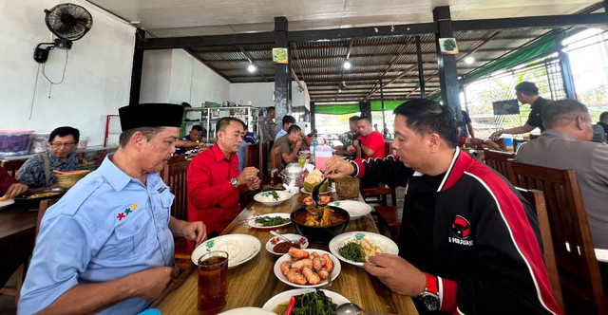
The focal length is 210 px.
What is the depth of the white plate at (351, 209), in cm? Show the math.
Edge pixels: (327, 204), (372, 208)
Actual size across the line of sight ≈ 32.4 cm
Size in the image = √((372 - 327)² + (208 - 204)²) = 45 px
Depth = focal length · actual size / size in the image = 210 · 32.4 / 45 = 151.2 cm
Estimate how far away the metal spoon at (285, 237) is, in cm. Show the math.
Edge pixels: (269, 232), (299, 242)
Actual size across the line of sight ≈ 16.3 cm
Size in the image = √((299 - 269)² + (242 - 232)²) = 32 px
Depth = focal length · actual size / size in the image = 210 · 16.3 / 32 = 107.0 cm
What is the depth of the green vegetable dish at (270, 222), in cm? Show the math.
Edge pixels: (254, 221), (290, 220)
Actual size across the line of sight ≈ 23.2 cm
Size in the image = √((290 - 254)² + (221 - 220)²) = 36 px
Depth = focal length · actual size / size in the image = 210 · 23.2 / 36 = 135.3 cm
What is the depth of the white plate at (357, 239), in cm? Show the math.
Edge pixels: (335, 256), (390, 238)
Actual size across the line of sight ≈ 29.4 cm
Size in the image = √((390 - 335)² + (256 - 238)²) = 58 px
Depth = focal length · actual size / size in the image = 210 · 29.4 / 58 = 106.4 cm
